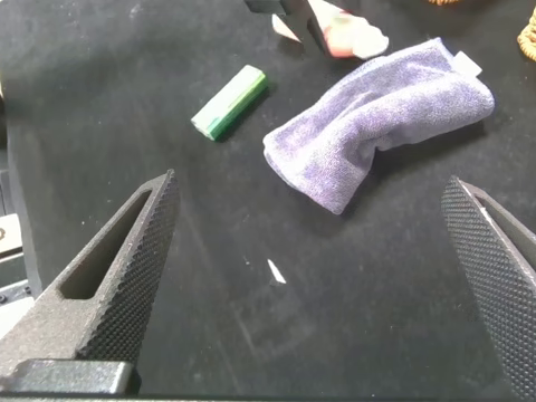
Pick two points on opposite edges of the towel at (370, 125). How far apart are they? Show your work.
Physical size ≈ 16.5 cm
Edges: (286, 182), (461, 66)
Apparent size = √((461 - 286)² + (182 - 66)²) = 210 px
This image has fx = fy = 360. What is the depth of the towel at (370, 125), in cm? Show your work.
Depth = focal length · physical size / apparent size = 360 · 16.5 / 210 = 28.3 cm
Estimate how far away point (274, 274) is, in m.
0.28
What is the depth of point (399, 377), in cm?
22.5
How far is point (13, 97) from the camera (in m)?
0.47
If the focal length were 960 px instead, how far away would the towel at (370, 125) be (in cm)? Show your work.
Depth = focal length · physical size / apparent size = 960 · 16.5 / 210 = 75.4 cm
